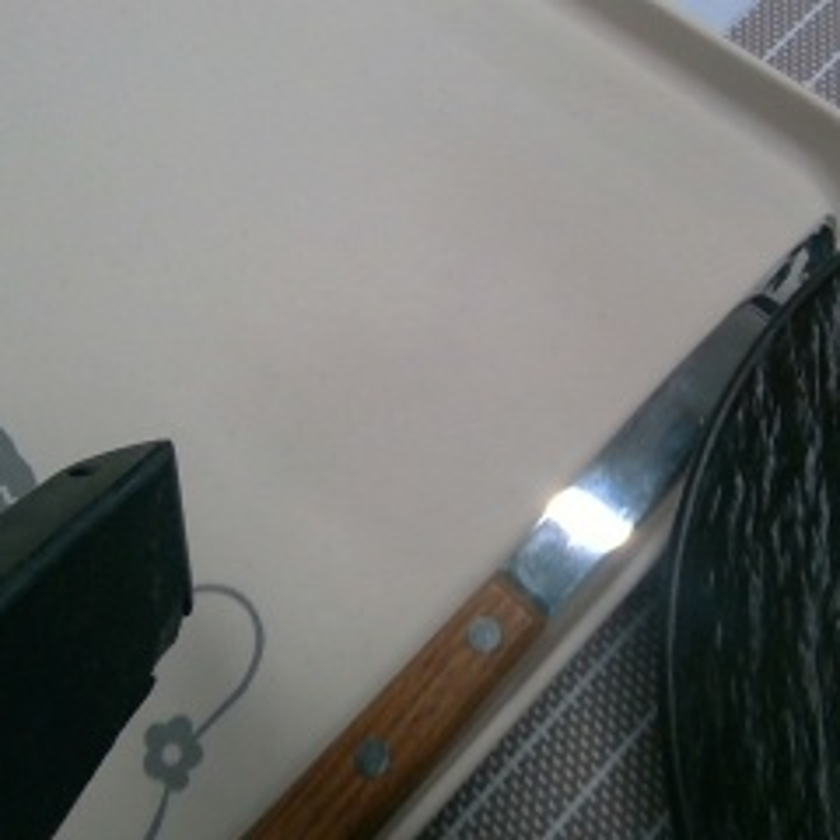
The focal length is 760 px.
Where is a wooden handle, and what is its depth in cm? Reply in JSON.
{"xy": [337, 803], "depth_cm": 12.4}
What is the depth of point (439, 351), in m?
0.17
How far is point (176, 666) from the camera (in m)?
0.14
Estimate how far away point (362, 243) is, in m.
0.17
